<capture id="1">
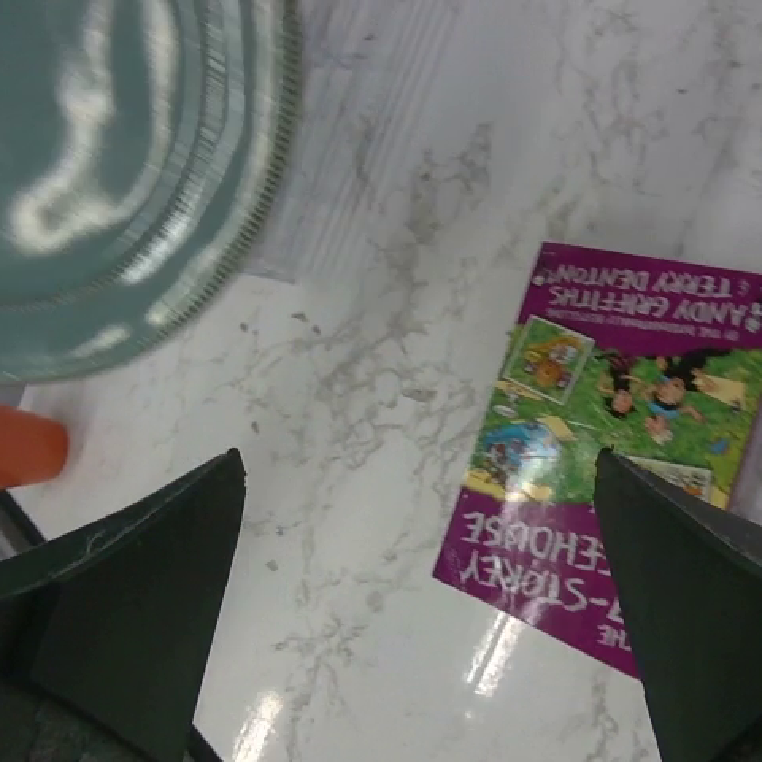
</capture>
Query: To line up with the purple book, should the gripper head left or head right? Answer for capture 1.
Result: Right
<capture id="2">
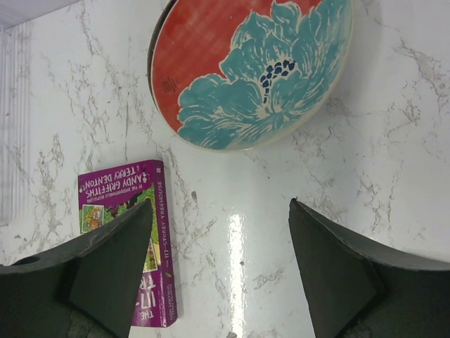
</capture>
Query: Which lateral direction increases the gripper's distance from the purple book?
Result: Right
